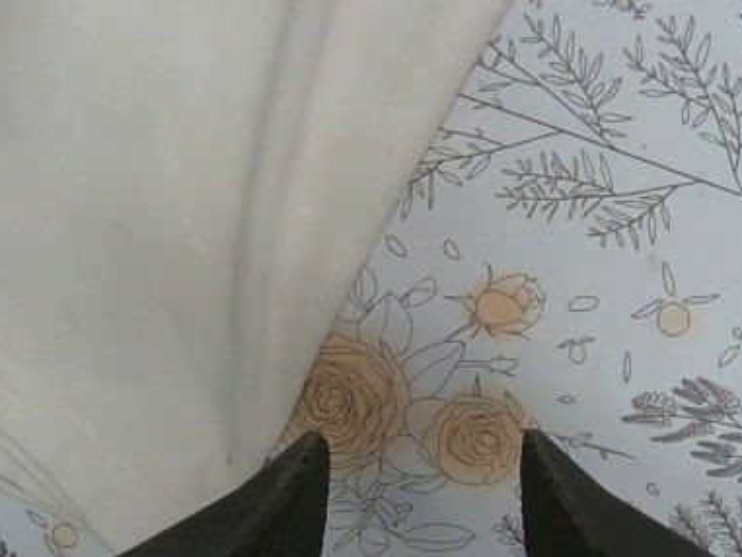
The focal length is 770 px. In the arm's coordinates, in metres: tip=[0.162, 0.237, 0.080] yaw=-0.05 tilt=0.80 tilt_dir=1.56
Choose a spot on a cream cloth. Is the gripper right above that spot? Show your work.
Cream cloth: at (88, 246)
Where the gripper would land: (436, 402)
Gap right in the image ≈ -0.097 m
Gap up in the image ≈ 0.044 m
Image right, in the arm's axes = (cos(yaw), sin(yaw)) = (cos(-0.05), sin(-0.05)) = (0.999, -0.050)
Image up, in the arm's axes = (-sin(yaw), cos(yaw)) = (0.050, 0.999)
Move = gap right × image right + gap up × image up = -0.097 × (0.999, -0.050) + 0.044 × (0.050, 0.999) = (-0.095, 0.049) m
Target = tip + move = (0.162, 0.237) + (-0.095, 0.049) = (0.067, 0.286) m
Distance to move = √((-0.095)² + 0.049²) = 0.107 m
Lined up (within 0.02 m)? 0.107 ≥ 0.02, so no
